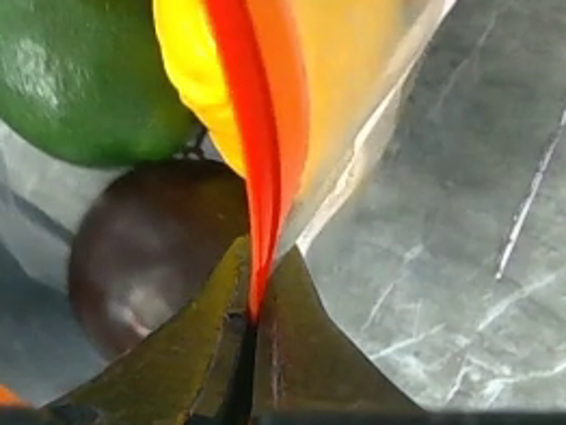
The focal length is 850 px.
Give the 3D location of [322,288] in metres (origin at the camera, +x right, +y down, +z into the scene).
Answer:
(0.017, 0.031, 0.357)

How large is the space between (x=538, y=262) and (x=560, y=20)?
0.084m

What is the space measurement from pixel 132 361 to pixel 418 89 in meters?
0.222

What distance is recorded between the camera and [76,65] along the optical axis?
0.200 meters

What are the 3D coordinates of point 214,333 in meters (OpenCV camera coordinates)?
(-0.008, 0.014, 0.100)

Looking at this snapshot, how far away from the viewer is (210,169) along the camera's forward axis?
21.6 cm

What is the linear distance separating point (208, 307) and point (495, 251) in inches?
8.29

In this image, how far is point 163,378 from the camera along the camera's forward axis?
0.285ft

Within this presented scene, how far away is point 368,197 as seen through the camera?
0.326 m

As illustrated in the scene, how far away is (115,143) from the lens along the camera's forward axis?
0.210 m

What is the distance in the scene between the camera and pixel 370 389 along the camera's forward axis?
8.4cm

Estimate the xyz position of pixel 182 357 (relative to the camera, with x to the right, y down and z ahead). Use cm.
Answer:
(-1.1, 1.6, 9.3)

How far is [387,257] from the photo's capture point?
33.2cm

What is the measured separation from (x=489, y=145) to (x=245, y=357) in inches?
8.27

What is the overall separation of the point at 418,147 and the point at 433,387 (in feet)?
0.330

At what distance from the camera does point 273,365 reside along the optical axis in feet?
0.298

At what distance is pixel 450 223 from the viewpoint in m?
0.309
